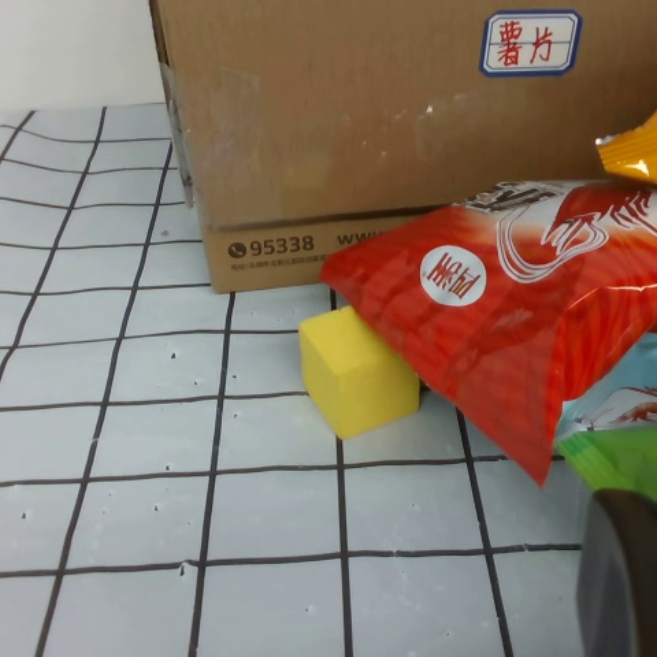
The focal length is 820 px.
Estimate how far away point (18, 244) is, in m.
0.43
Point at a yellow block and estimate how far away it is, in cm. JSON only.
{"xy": [356, 371], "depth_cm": 28.7}
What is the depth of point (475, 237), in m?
0.28
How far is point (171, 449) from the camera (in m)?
0.31
